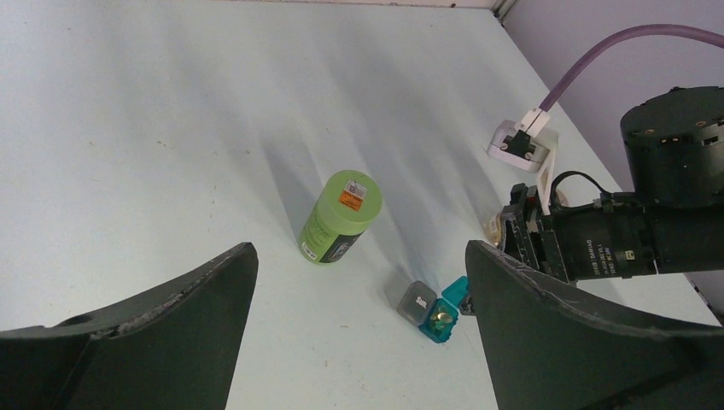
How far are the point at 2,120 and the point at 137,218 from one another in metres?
0.149

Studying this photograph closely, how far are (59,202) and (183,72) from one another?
194mm

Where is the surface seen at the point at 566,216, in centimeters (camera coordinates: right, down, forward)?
(15.1, 0.8, 27.3)

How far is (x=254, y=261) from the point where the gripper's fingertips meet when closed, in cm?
4.3

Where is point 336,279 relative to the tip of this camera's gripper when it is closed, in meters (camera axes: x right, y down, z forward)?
(-0.027, 0.056, 0.223)

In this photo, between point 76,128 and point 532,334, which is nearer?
point 532,334

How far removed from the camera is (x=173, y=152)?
0.374m

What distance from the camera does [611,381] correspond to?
0.062m

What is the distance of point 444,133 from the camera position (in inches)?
20.91

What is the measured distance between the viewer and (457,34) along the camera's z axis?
0.668m

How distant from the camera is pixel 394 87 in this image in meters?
0.540

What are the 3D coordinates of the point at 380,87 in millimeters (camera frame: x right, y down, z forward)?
(22, -170, 529)

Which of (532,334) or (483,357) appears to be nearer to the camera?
(532,334)

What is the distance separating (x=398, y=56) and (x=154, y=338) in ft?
1.879

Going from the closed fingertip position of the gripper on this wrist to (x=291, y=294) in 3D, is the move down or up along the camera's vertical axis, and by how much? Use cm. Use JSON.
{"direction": "down", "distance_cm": 6.6}

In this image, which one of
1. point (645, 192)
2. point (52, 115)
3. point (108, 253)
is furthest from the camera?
point (52, 115)

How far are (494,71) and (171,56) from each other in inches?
20.37

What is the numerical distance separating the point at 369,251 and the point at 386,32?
1.269ft

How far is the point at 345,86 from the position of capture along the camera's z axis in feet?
1.660

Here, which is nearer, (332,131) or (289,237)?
(289,237)

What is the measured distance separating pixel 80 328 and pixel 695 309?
0.739m

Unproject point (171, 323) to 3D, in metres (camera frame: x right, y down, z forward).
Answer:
(-0.045, 0.027, 0.085)

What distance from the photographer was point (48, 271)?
291mm

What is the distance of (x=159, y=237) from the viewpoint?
1.088ft

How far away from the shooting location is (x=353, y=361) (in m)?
0.341

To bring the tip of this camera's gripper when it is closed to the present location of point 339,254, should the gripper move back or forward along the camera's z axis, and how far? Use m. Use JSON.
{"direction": "forward", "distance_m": 0.204}

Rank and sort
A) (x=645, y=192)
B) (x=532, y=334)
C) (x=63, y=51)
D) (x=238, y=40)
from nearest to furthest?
(x=532, y=334) < (x=645, y=192) < (x=63, y=51) < (x=238, y=40)
